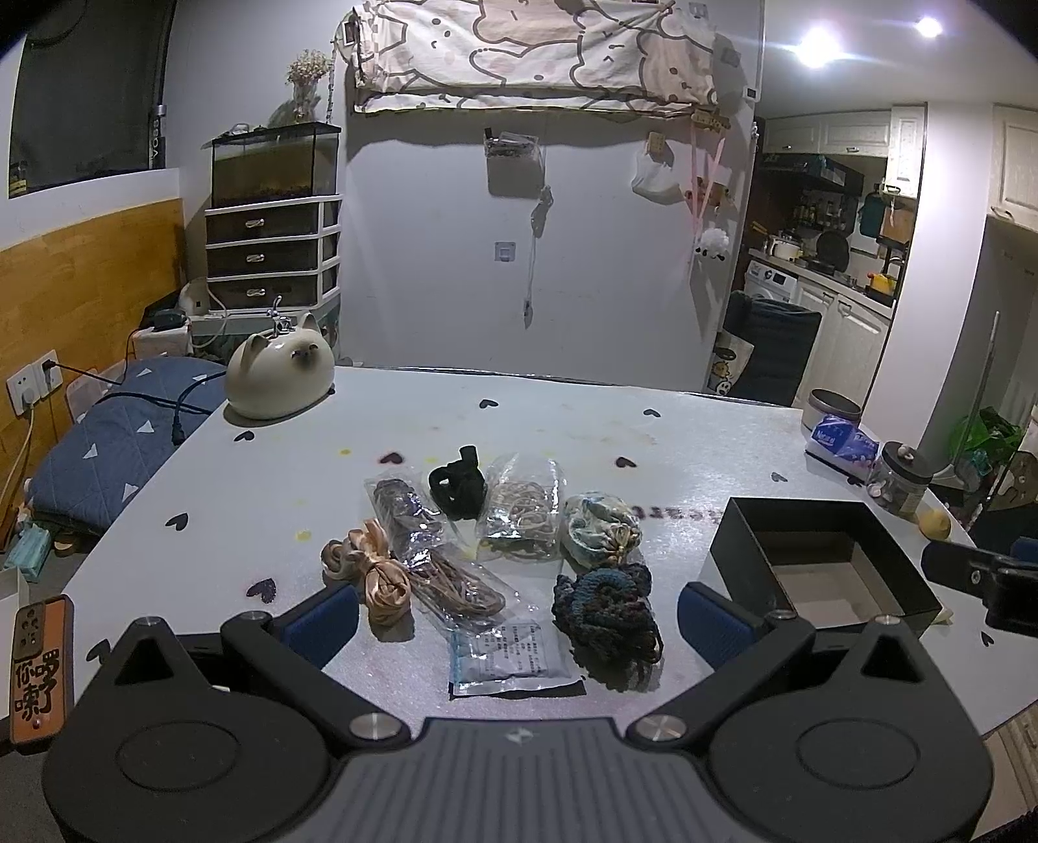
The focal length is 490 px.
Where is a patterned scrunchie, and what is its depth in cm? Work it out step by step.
Location: (599, 522)
Edges: (561, 534), (639, 525)
Span in pixels = sqrt((639 - 561)^2 + (534 - 525)^2) = 79 px
Physical span: about 7.2 cm
Depth = focal length * physical span / span in pixels = 490 * 7.2 / 79 = 44.7 cm
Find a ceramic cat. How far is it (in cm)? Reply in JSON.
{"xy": [279, 373], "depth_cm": 59.1}
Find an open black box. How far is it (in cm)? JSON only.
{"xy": [824, 561], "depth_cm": 46.5}
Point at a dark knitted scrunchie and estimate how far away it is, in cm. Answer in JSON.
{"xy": [606, 606], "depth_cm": 35.3}
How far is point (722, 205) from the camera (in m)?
1.129
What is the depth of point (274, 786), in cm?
4.2
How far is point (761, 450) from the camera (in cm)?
67.8
